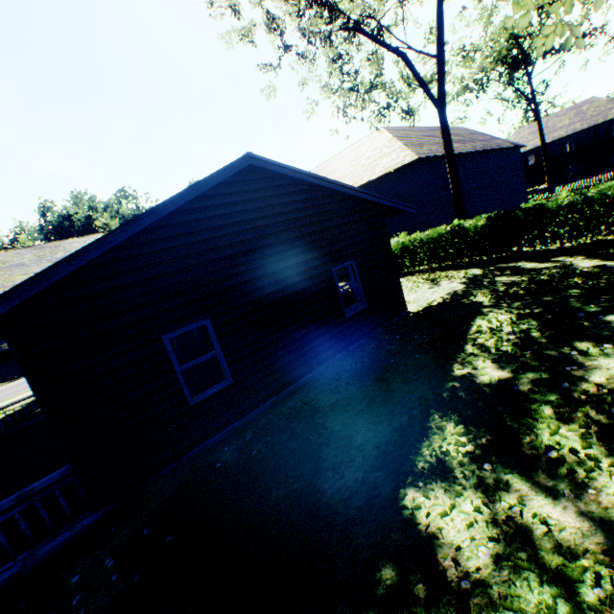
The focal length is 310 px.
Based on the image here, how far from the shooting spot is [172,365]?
6273 mm

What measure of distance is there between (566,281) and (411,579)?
333 inches

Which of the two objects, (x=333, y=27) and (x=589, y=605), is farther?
(x=333, y=27)

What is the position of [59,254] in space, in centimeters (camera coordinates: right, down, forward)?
(-638, -135, 793)

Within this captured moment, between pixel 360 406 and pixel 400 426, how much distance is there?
1027 mm

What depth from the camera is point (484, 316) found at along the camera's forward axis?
759cm

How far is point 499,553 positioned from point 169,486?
4862 mm

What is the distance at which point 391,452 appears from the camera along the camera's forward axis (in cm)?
418

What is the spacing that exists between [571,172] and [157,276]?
64.6m

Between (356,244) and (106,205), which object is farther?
(106,205)

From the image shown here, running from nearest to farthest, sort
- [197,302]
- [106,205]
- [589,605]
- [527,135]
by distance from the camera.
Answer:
[589,605]
[197,302]
[527,135]
[106,205]

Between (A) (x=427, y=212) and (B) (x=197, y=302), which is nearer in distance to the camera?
(B) (x=197, y=302)

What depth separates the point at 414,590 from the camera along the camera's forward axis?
8.71 feet

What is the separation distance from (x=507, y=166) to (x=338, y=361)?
30.9 metres

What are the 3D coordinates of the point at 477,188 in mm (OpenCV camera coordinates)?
(13659, -9504, 24625)

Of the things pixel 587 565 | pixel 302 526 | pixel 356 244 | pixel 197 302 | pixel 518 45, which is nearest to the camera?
pixel 587 565

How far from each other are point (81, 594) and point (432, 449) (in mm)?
4854

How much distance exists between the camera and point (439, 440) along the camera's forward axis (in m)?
3.98

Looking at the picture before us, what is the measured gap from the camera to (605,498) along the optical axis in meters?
2.69

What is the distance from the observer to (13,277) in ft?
21.4

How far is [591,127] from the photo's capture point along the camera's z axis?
4441 centimetres

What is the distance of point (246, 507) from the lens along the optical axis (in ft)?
13.4

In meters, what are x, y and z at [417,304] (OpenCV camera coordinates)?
(4.27, -0.09, 11.84)
